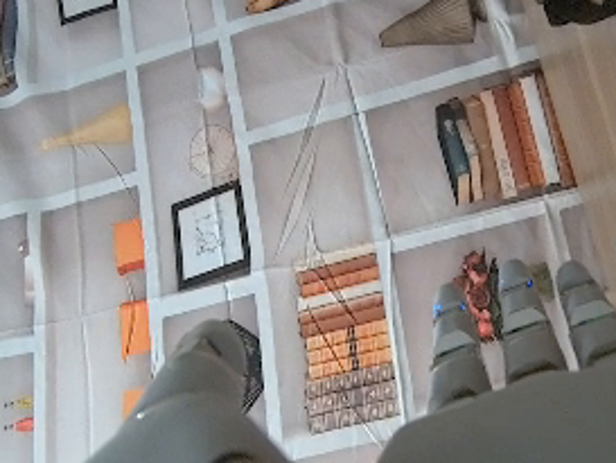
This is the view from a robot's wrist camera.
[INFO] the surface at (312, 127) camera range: 653 mm
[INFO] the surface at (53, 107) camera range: 818 mm
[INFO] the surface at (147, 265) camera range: 701 mm
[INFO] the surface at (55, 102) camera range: 818 mm
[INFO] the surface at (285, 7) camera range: 706 mm
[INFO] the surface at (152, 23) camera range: 784 mm
